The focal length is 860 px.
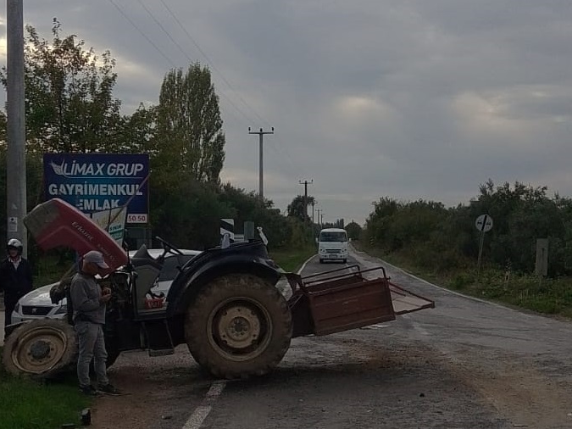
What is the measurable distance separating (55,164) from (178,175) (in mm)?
18111

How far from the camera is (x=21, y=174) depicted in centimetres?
1379

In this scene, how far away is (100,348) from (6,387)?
3.63ft

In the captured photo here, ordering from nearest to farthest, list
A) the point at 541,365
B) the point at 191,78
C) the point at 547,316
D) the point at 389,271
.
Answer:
the point at 541,365 → the point at 547,316 → the point at 389,271 → the point at 191,78

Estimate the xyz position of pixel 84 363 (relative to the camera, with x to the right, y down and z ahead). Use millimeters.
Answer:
(-2281, 1682, 9712)

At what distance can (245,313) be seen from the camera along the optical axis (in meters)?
10.4

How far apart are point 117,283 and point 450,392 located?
4117 millimetres

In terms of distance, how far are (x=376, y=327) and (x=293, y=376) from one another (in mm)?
6263

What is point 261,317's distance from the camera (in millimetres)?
10462

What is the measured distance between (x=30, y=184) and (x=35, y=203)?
3.36 ft

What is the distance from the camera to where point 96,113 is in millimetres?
28437

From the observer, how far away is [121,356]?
13.1 m

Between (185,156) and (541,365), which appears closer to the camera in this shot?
(541,365)

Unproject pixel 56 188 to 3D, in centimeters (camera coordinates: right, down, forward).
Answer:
(-411, -46, 1531)

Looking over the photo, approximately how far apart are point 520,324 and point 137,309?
35.7 feet

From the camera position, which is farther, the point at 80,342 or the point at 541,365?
the point at 541,365

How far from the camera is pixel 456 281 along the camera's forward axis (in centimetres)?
3484

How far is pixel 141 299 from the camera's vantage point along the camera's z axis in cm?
1062

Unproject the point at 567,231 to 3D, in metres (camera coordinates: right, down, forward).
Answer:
(11.02, 0.68, 34.09)

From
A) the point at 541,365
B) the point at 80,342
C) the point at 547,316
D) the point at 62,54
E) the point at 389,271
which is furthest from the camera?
the point at 389,271

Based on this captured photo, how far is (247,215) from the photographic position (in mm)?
60361

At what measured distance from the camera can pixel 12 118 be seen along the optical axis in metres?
13.6
